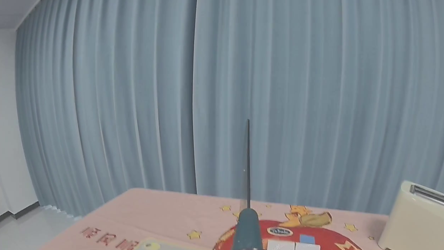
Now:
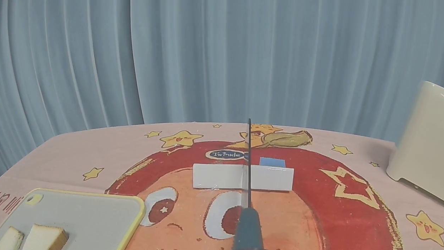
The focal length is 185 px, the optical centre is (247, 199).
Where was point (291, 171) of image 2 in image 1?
[318, 246]
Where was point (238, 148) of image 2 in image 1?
[286, 226]
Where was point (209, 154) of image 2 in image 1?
[269, 230]
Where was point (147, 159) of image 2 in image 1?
[231, 229]
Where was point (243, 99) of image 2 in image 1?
[278, 172]
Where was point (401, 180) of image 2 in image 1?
[386, 249]
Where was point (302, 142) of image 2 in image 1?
[325, 222]
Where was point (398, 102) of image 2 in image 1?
[406, 170]
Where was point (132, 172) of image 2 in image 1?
[224, 238]
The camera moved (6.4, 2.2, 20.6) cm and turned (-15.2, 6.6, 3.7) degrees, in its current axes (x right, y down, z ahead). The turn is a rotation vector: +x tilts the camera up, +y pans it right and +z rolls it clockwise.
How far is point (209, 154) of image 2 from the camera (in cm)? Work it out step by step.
Match in image 1: (269, 230)
Lens distortion: small
Without the rotation = (269, 230) rotated by (15.2, -6.6, -3.7) degrees = (248, 180)
Parallax in x = 248 − 209 = 39 px
Pixels from centre = 248 − 247 = 1 px
Depth = (focal length × move right − pixels from centre × move ahead) ÷ parallax = (185 × 6.4 − 1 × 20.6) ÷ 39 = (1184 − 20.6) ÷ 39 = 1163.4 ÷ 39 = 29.8 cm
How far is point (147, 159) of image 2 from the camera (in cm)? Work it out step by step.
Match in image 1: (231, 229)
Lens distortion: too large to triangulate
Depth ≈ 27.5 cm
